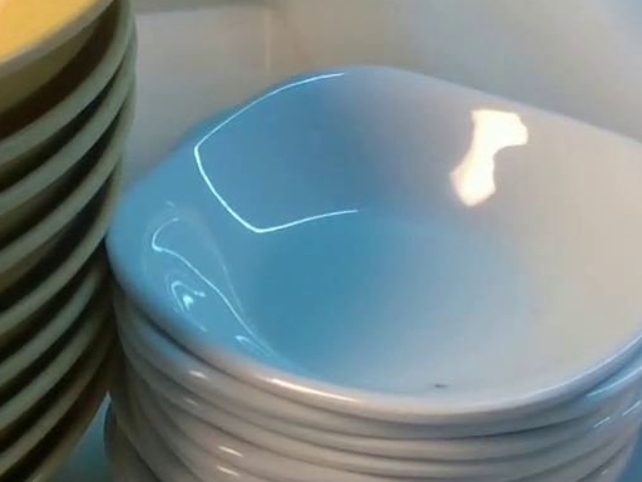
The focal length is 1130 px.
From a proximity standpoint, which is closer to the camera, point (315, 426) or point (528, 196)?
point (315, 426)

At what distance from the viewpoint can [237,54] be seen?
0.596 meters

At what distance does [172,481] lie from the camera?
269mm

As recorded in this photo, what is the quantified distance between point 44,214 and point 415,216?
121mm

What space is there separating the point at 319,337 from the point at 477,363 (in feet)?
0.126

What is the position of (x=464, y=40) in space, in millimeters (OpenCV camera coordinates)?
(49, -69, 411)

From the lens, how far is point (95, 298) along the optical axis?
26.5 centimetres

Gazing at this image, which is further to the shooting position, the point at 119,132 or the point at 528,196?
the point at 528,196

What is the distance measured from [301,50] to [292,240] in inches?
11.83

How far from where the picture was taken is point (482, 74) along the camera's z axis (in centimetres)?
39.9

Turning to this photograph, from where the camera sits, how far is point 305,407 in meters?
0.234

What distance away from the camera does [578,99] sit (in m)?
0.340

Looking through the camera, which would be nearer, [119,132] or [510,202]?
[119,132]

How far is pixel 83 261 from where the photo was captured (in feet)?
0.810

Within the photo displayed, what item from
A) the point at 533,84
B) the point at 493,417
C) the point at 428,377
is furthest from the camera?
the point at 533,84

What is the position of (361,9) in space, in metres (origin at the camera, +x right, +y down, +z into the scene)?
(0.017, -0.100, 0.506)

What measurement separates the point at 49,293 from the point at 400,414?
0.077 m

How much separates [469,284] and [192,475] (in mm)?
86

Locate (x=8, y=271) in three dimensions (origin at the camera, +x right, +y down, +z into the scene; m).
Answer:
(-0.063, 0.006, 0.225)

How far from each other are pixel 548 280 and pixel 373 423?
0.078 metres

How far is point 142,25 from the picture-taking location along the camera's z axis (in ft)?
2.009

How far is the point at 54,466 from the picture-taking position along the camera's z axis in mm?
263

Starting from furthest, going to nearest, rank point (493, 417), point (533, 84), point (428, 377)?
point (533, 84) → point (428, 377) → point (493, 417)
